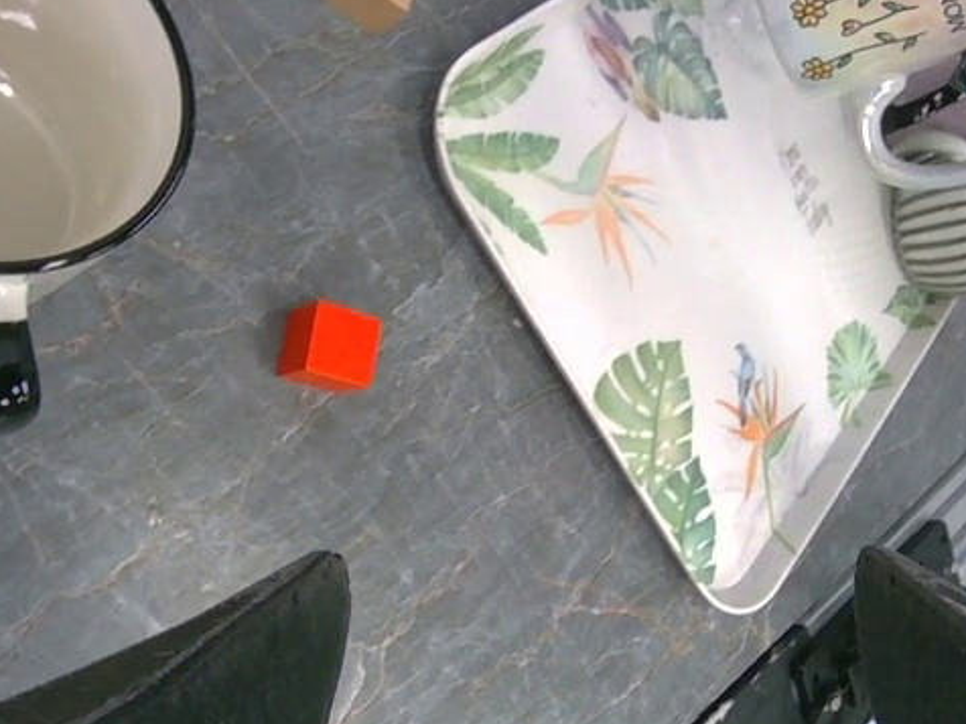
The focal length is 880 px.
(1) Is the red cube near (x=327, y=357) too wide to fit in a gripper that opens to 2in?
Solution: no
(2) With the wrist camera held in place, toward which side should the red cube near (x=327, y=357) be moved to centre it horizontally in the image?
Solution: right
